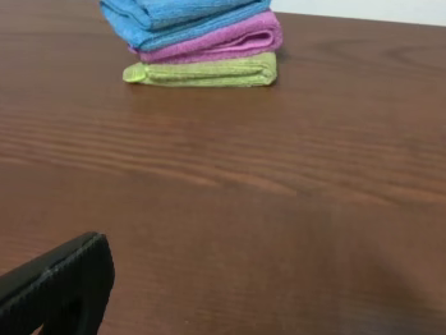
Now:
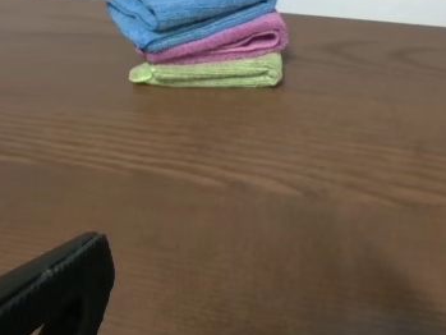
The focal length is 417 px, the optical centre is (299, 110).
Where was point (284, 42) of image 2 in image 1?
[278, 41]
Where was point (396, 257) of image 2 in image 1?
[391, 256]
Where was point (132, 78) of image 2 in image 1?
[125, 78]
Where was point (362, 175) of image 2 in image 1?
[356, 174]
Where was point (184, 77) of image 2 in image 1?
[178, 76]
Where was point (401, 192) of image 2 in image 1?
[396, 190]
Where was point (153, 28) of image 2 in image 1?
[147, 28]
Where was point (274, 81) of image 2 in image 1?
[268, 80]
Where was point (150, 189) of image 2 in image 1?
[144, 190]
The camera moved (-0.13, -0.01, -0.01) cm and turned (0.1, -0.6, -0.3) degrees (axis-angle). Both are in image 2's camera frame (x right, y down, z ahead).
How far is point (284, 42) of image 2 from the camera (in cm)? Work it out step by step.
Same point in image 1: (278, 41)
Lens distortion: small
Corrected for the turn = (278, 41) rotated by (-0.1, 0.6, 0.3) degrees = (283, 42)
Disparity in x = 283 - 284 = -1 px, too small to triangulate
Estimated depth: about 45.5 cm
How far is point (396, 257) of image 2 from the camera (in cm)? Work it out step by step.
Same point in image 1: (391, 256)
Lens distortion: small
Corrected for the turn = (391, 256) rotated by (-0.1, 0.6, 0.3) degrees = (395, 258)
Disparity in x = 395 - 396 = -1 px, too small to triangulate
Estimated depth: about 27.6 cm
